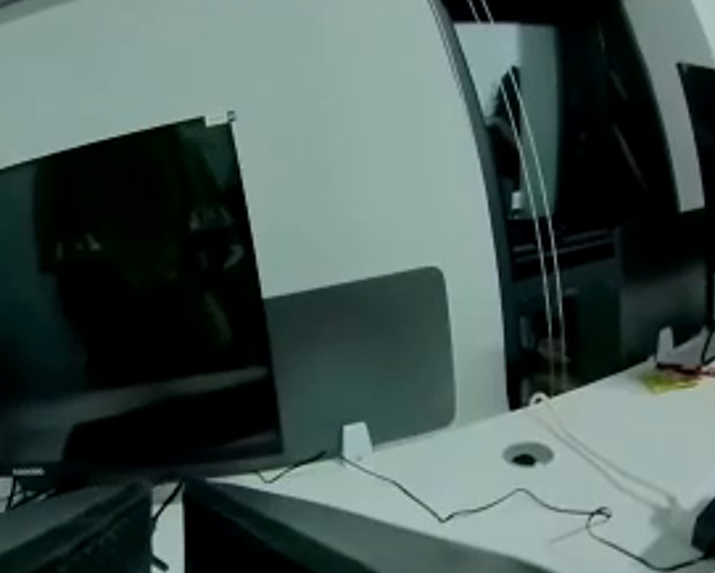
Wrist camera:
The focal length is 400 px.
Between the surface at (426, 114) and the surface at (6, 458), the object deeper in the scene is the surface at (426, 114).
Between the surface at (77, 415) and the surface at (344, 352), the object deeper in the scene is the surface at (344, 352).
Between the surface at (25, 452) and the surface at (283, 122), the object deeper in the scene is the surface at (283, 122).
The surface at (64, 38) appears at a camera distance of 59 centimeters.
